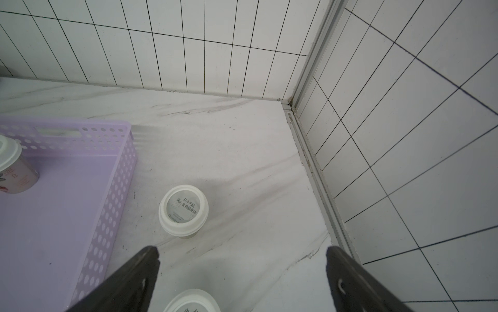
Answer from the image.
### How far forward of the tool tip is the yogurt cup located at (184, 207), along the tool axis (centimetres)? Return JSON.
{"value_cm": 14.4}

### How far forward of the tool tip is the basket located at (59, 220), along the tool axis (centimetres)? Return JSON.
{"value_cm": 14.5}

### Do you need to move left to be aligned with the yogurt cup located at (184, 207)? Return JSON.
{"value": true}

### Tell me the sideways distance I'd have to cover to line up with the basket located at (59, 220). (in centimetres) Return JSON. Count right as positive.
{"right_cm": -30.0}

